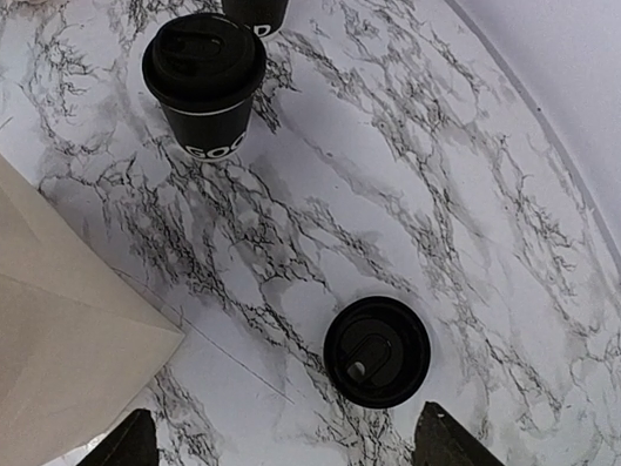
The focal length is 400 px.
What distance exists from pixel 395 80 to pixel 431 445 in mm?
405

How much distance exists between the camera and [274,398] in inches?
11.95

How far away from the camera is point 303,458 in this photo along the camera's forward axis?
0.958 feet

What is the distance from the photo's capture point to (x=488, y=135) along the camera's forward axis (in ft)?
1.379

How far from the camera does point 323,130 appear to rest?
384mm

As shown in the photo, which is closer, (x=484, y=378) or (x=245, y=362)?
(x=245, y=362)

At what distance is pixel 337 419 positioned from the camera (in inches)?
12.05

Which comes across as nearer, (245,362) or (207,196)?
(245,362)

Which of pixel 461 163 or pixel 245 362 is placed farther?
pixel 461 163

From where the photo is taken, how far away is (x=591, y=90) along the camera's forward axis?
0.386m

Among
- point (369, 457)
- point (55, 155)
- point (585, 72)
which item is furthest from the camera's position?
point (585, 72)

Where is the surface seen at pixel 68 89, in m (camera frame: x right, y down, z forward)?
(-0.253, -0.151, 0.355)

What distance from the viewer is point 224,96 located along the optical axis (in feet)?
0.823

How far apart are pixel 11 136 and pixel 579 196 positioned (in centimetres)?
64.7

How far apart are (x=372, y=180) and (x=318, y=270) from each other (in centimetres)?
10.2

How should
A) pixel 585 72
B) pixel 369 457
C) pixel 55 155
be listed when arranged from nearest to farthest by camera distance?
pixel 369 457 → pixel 55 155 → pixel 585 72

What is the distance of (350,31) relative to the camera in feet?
1.425

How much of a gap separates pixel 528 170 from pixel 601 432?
31.3cm

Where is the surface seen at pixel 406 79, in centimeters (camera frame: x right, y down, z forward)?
(10.9, -17.1, 42.4)

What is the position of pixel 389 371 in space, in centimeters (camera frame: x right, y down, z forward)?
(6.5, 11.3, 31.6)

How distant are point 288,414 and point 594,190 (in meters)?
0.446

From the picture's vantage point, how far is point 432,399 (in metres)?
0.323

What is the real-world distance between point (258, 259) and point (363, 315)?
9.7 cm
